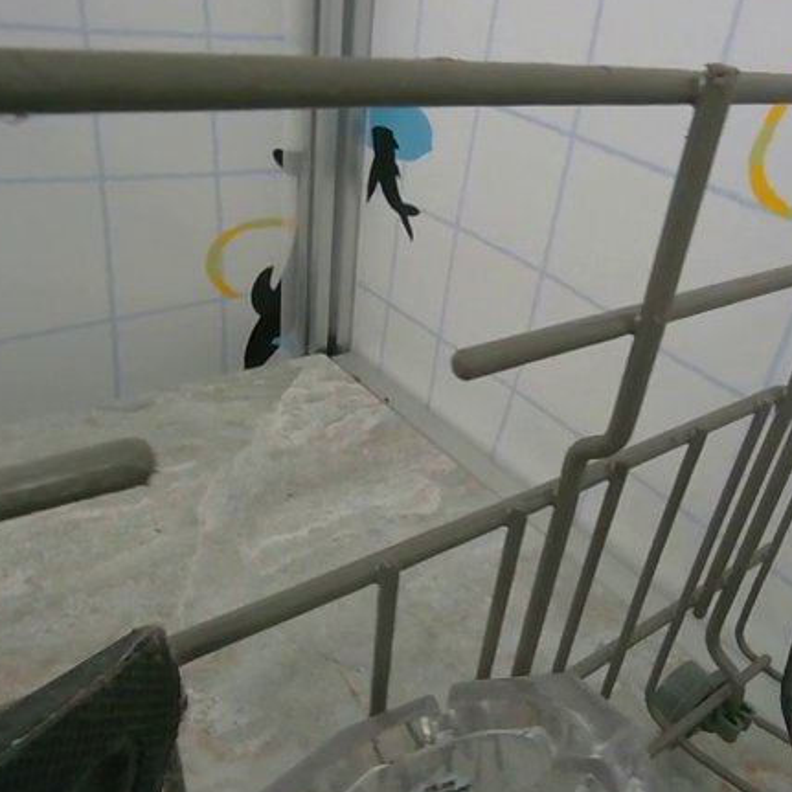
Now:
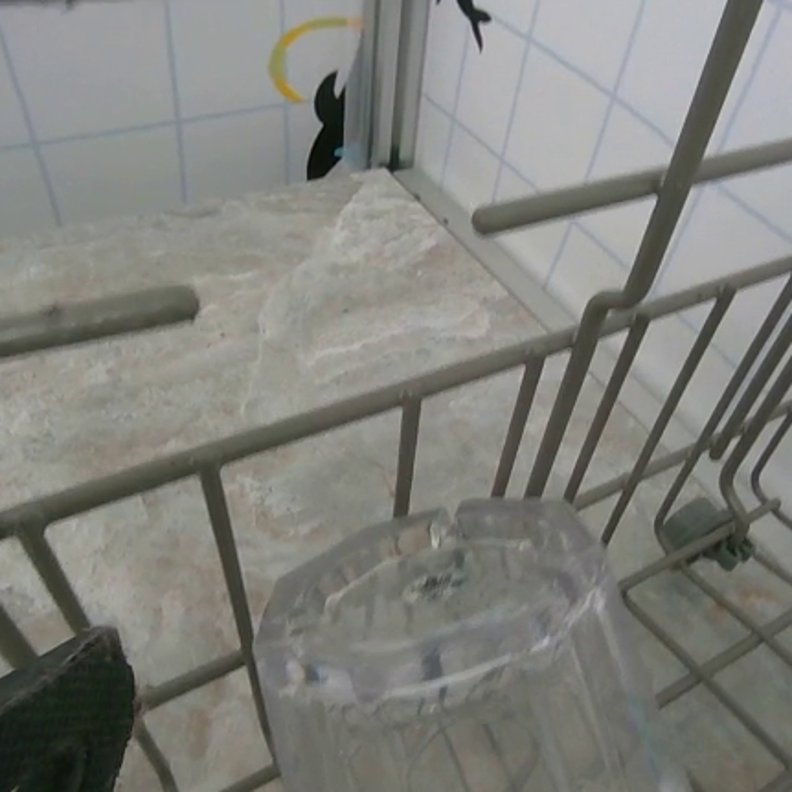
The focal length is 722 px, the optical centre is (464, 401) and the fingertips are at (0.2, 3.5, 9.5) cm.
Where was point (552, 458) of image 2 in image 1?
[538, 631]
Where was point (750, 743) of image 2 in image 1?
out of view
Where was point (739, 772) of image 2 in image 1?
out of view
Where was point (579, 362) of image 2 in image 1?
[562, 520]
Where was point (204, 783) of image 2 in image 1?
out of view
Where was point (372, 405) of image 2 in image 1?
[342, 583]
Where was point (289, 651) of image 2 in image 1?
out of view
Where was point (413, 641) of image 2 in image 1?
out of view
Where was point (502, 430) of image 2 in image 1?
[471, 607]
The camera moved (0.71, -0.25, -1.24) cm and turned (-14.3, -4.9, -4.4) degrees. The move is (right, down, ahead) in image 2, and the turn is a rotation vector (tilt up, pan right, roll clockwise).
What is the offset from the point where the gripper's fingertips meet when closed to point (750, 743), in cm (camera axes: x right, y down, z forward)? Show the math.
In image 1: out of view, so can't triangulate
Estimated depth ≈ 26.2 cm
Right of the camera ≈ 10.5 cm
Down from the camera ≈ 12.6 cm
From the fingertips = (right, down, depth) - fingertips = (10.5, 12.6, 26.2) - (0.2, 3.5, 9.5) = (10.3, 9.1, 16.7) cm
Between the fingers? no
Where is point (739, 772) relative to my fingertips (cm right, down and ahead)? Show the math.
In image 1: out of view, so can't triangulate
Estimated depth ≈ 25.3 cm
Right of the camera ≈ 9.8 cm
Down from the camera ≈ 13.2 cm
From the fingertips = (right, down, depth) - fingertips = (9.8, 13.2, 25.3) - (0.2, 3.5, 9.5) = (9.6, 9.7, 15.8) cm
Between the fingers? no
